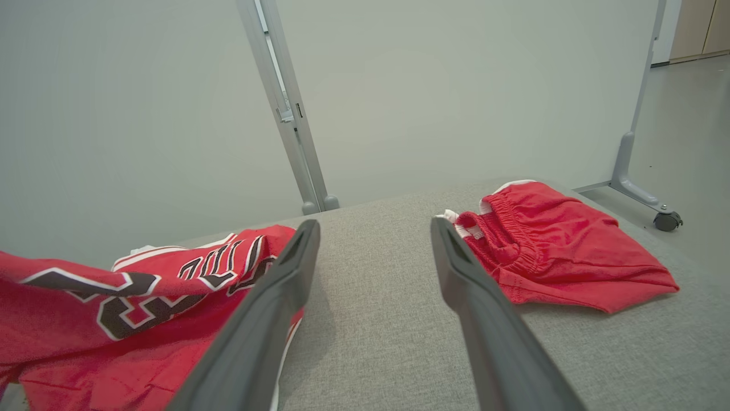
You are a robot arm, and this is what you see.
> please estimate depth for point (319, 138)
No need to be exact.
67 centimeters
> Depth order question: does point (632, 394) come after point (153, 134) going away from the camera? (yes/no)
No
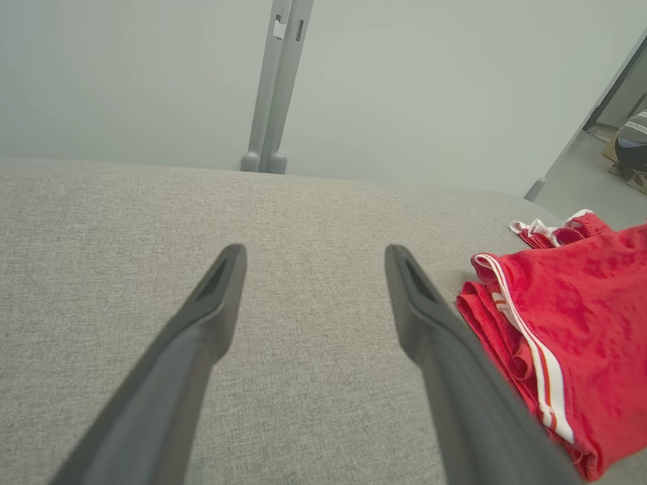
> please estimate depth for point (529, 269)
No need to be exact.
30 centimeters
> Depth order question: does point (15, 381) come after point (478, 206) going away from the camera? (yes/no)
No
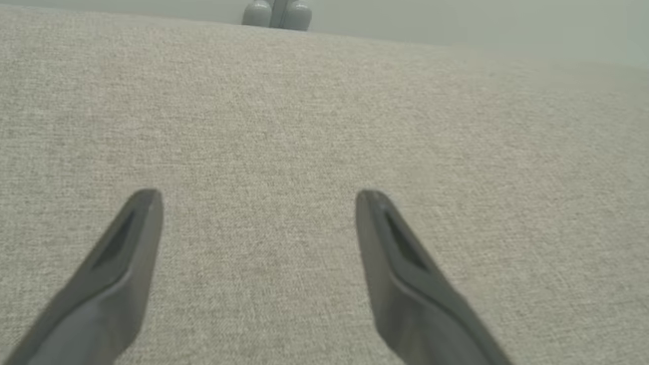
> please estimate depth for point (3, 16)
No need to be exact.
24 centimeters
> Depth order question: does point (570, 231) come after point (169, 332) going away from the camera? (yes/no)
Yes
